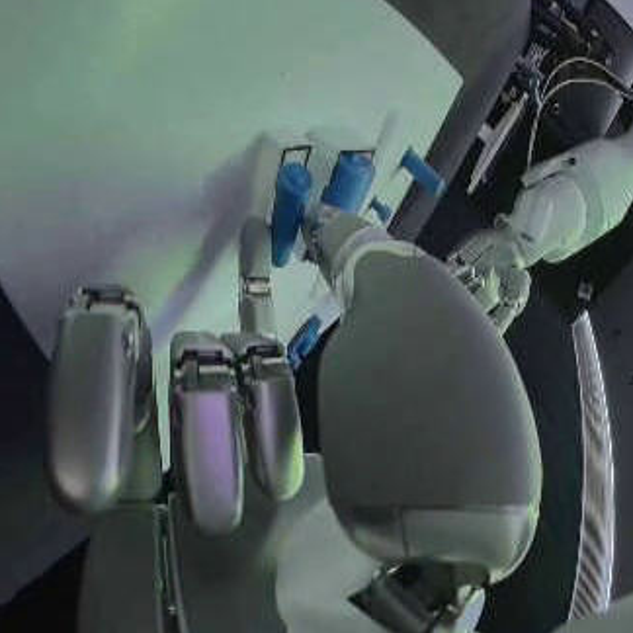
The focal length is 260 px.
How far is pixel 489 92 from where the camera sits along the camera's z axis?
37.3 centimetres

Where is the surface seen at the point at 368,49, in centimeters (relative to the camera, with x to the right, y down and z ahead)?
(3.1, -12.0, 11.6)

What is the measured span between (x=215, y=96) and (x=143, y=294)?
0.080m

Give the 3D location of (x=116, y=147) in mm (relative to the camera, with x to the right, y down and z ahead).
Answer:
(-65, -44, 62)

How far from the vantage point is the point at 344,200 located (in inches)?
5.50

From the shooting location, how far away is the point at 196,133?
0.083 m

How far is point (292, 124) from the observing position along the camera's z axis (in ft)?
0.383

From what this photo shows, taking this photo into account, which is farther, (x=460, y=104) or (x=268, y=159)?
(x=460, y=104)

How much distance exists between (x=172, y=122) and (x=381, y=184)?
0.209 meters

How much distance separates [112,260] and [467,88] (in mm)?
416

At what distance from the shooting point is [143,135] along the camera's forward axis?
0.068 metres

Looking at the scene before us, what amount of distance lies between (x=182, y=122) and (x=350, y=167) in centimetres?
8.5

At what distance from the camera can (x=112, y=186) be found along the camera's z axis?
6.9 cm

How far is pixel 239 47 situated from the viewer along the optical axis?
72 millimetres

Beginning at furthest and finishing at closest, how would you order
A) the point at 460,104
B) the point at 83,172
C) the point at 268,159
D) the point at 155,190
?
the point at 460,104, the point at 268,159, the point at 155,190, the point at 83,172

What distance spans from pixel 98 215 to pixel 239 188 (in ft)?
0.219

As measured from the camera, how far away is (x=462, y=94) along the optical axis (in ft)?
0.878

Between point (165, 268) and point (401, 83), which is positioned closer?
point (165, 268)

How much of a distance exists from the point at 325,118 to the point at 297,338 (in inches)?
9.59

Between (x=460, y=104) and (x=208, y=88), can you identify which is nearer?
(x=208, y=88)

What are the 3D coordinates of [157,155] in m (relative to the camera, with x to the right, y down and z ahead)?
(-0.057, -0.047, 0.076)

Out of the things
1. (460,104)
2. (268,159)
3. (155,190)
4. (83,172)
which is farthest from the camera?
(460,104)

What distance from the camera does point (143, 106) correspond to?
0.062m
